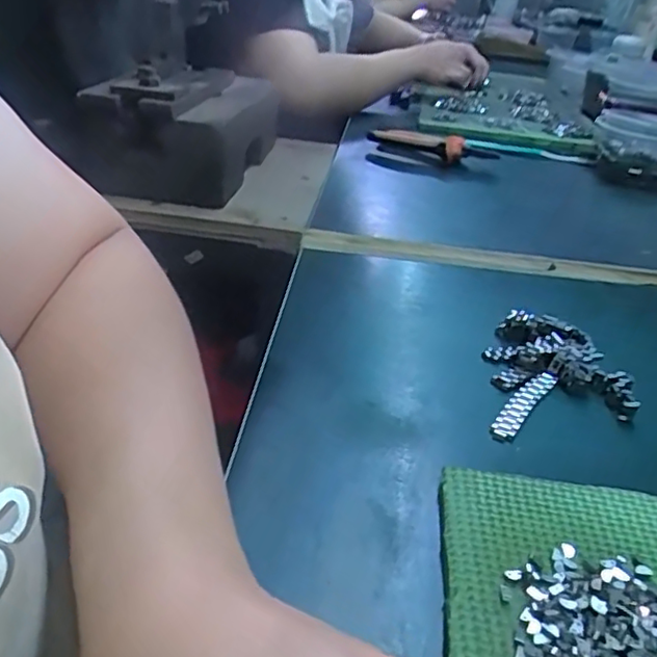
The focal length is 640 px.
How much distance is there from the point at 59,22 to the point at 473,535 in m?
0.601

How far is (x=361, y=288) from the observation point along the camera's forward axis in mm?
476

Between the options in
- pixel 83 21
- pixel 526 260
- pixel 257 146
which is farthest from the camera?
pixel 257 146

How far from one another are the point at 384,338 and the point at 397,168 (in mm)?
389

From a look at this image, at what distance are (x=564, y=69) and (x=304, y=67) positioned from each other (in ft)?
2.252

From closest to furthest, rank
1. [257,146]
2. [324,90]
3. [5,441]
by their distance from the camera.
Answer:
[5,441]
[257,146]
[324,90]

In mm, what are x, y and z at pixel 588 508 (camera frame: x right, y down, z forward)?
(116, 80, 286)

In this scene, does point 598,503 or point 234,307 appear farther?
point 234,307

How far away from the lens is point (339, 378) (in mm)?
371

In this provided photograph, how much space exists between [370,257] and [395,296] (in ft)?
0.229

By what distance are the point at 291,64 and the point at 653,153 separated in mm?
596

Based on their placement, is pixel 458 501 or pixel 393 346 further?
pixel 393 346

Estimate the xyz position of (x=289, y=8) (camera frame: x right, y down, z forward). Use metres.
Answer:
(-0.064, -0.521, 1.048)

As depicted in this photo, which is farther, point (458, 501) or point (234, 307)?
point (234, 307)

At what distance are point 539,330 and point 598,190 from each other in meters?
0.426

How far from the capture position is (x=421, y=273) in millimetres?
507

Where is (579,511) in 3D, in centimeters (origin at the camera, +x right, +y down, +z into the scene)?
(11.1, 8.1, 28.4)

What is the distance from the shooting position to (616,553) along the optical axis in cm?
26.3

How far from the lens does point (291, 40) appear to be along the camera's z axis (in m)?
1.025

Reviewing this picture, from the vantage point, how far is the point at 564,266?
53.4 cm

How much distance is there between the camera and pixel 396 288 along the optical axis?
48.2 centimetres

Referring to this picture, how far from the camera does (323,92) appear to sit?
1.164m

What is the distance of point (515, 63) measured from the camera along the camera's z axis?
1856 millimetres
